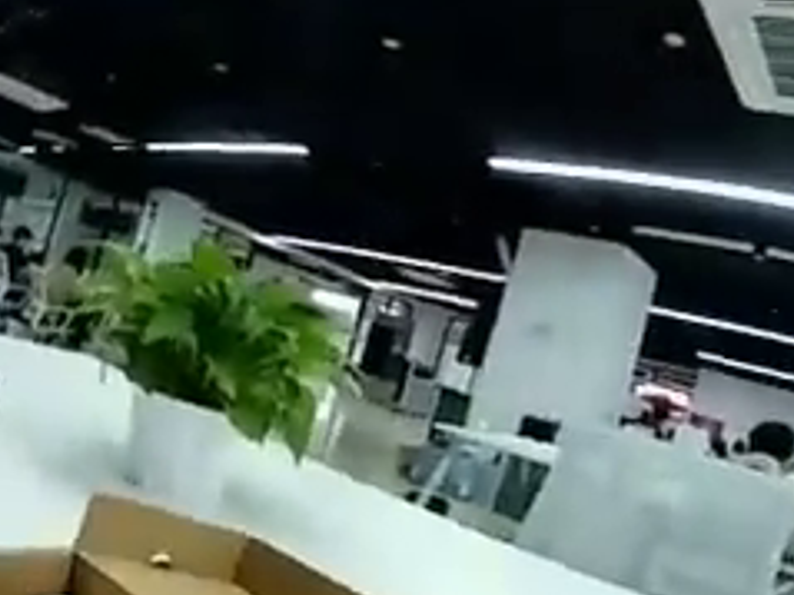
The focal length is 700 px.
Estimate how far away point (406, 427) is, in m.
5.218
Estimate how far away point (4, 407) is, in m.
0.970
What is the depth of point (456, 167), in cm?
492.2
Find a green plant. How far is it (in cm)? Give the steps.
Position in the image: (207, 334)
Opposite edges: (181, 399), (240, 269)
Size in pixels = sqrt((240 - 181)^2 + (399 - 269)^2) = 143 px
Real size ≈ 17.4 cm
Distance = focal length * real size / size in pixels = 700 * 17.4 / 143 = 85.2 cm
